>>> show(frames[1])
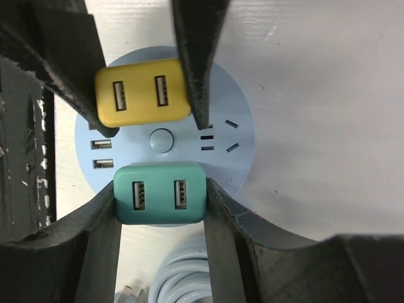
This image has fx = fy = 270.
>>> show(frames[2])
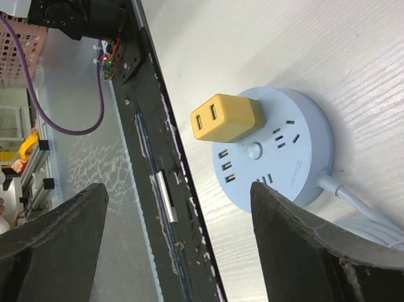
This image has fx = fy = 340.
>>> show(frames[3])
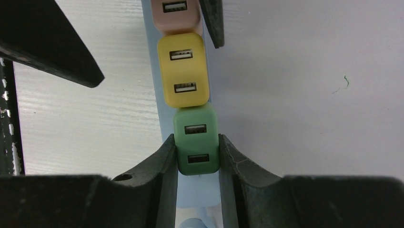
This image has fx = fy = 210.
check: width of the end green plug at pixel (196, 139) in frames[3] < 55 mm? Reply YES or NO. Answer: YES
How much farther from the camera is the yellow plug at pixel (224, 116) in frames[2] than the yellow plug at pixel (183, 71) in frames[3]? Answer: 138 mm
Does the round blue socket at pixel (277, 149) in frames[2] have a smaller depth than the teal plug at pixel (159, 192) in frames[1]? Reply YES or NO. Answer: NO
